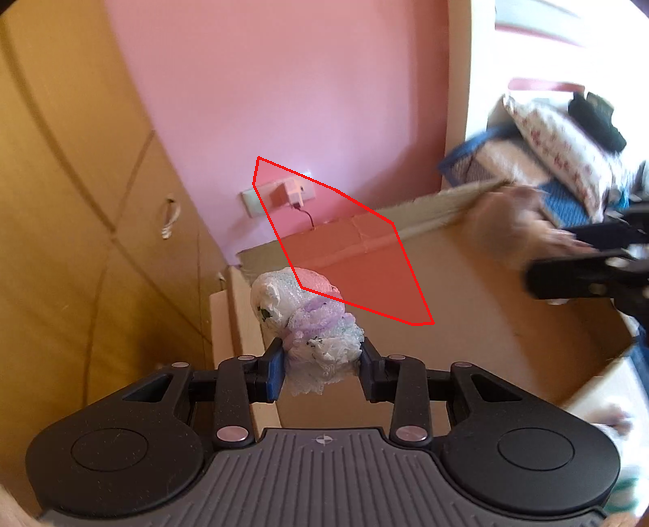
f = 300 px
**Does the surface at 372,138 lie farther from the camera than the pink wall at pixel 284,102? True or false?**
true

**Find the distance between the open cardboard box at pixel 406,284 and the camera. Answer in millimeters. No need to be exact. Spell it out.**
two hundred sixty-two millimetres

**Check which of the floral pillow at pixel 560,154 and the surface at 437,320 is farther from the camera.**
the floral pillow at pixel 560,154

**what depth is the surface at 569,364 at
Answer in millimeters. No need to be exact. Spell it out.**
one hundred eighty-six millimetres

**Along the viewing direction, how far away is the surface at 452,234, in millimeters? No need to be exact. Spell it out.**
two hundred eighty-one millimetres

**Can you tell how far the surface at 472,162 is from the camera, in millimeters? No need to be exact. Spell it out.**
five hundred eighty-eight millimetres

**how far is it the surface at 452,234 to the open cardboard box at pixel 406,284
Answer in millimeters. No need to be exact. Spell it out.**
seventy-seven millimetres

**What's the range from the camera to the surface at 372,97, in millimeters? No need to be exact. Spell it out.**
five hundred sixty-five millimetres

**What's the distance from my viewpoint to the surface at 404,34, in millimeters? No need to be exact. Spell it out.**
four hundred fifty-six millimetres

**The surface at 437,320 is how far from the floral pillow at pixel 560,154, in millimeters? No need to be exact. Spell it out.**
five hundred forty-six millimetres

